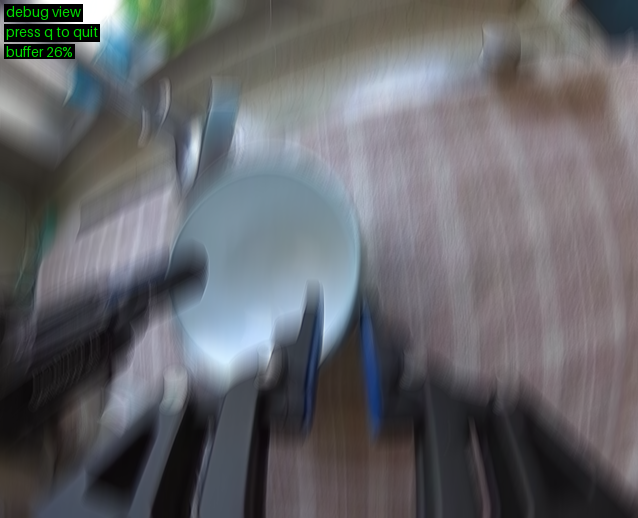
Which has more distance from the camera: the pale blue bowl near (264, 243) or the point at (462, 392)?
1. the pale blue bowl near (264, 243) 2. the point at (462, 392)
1.
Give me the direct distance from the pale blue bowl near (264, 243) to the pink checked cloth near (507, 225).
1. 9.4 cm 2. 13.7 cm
2.
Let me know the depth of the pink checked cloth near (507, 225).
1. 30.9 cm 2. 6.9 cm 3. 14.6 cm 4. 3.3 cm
3.
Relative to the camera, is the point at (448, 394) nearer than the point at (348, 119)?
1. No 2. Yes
2.
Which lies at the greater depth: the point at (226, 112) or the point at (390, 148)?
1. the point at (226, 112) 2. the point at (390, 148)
2.
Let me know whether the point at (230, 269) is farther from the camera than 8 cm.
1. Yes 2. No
1.
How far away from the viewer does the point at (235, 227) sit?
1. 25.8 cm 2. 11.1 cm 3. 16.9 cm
3.
